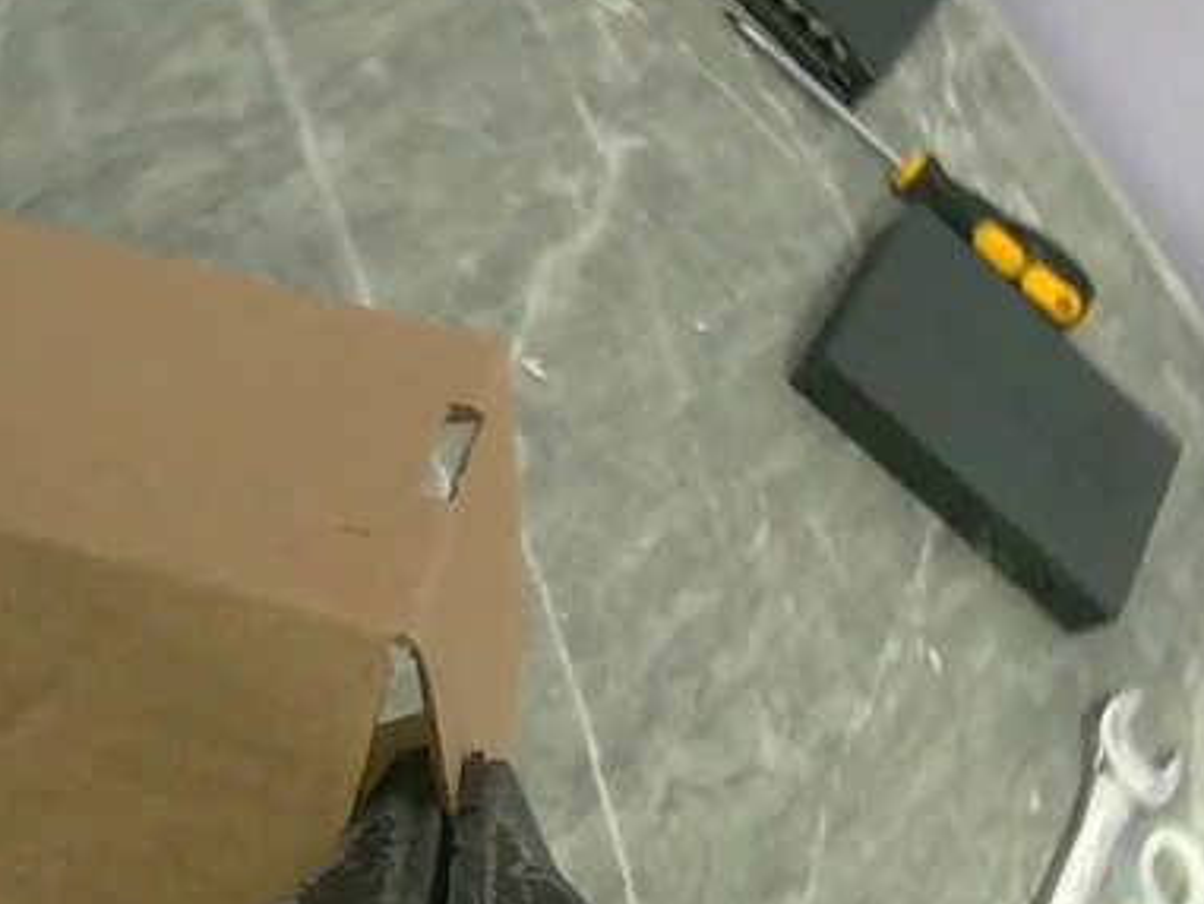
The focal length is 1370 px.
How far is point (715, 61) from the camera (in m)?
0.557
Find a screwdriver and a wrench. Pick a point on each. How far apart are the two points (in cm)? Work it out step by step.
Screwdriver: at (1028, 257), depth ≈ 56.9 cm
Wrench: at (1129, 779), depth ≈ 53.3 cm
Difference in the image plane ≈ 21.6 cm
Depth difference = 56.9 - 53.3 = 3.6 cm
Distance = √(difference in the image plane² + depth difference²) = √(21.6² + 3.6²) = 21.9 cm
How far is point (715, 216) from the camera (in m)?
0.533
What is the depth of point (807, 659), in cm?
49.1
